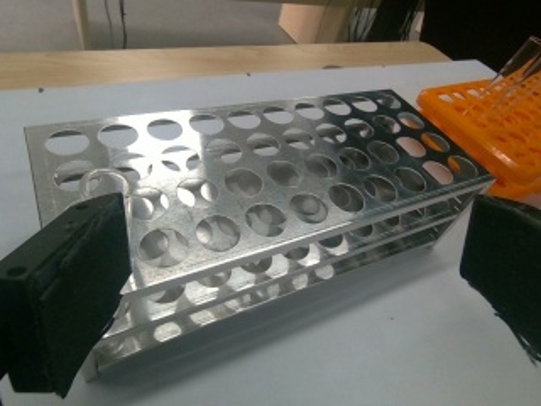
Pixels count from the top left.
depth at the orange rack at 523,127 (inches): 13.4
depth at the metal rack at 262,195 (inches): 6.8
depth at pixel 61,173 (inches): 6.1
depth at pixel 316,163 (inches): 7.8
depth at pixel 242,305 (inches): 7.7
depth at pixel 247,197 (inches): 6.7
